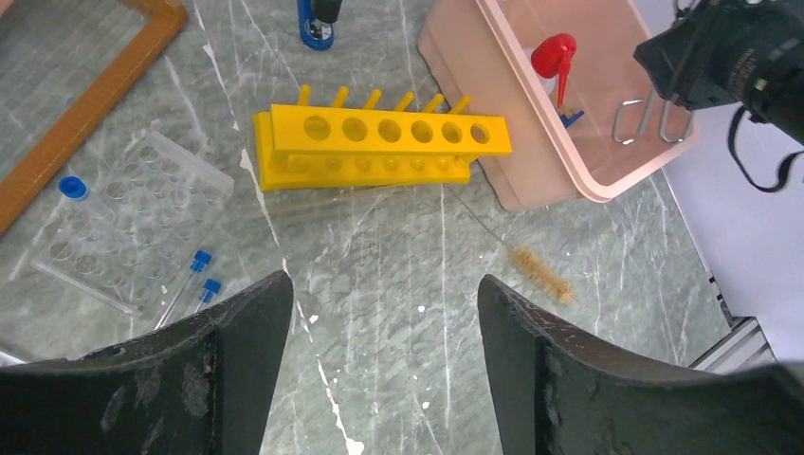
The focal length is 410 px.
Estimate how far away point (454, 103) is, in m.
0.482
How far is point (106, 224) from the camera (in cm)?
33.5
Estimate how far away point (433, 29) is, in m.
0.459
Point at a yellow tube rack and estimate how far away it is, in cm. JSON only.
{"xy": [333, 146], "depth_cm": 33.3}
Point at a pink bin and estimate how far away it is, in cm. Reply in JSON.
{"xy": [565, 163], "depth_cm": 36.7}
